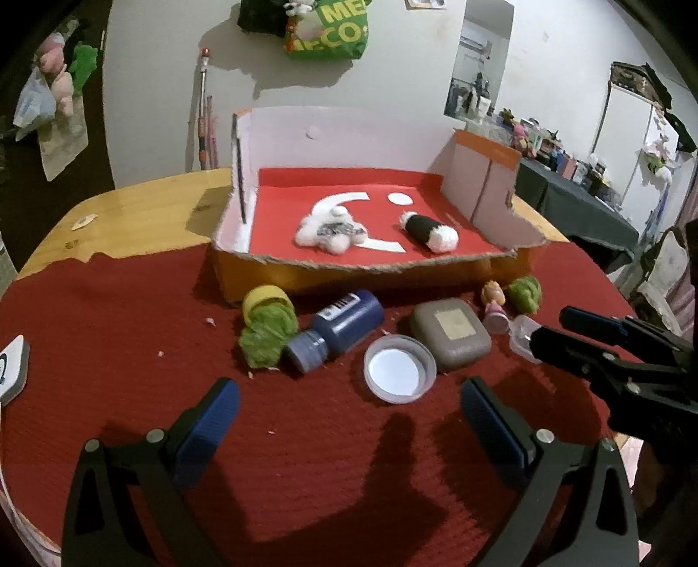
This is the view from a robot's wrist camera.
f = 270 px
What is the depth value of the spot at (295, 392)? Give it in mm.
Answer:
136
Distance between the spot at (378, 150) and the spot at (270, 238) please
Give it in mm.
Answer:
190
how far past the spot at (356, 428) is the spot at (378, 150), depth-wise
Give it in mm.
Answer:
175
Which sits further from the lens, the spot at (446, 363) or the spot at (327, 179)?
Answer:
spot at (327, 179)
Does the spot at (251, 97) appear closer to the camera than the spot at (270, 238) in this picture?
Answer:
no
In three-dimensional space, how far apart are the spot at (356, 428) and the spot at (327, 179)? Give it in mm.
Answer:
292
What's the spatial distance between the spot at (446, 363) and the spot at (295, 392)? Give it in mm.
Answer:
87
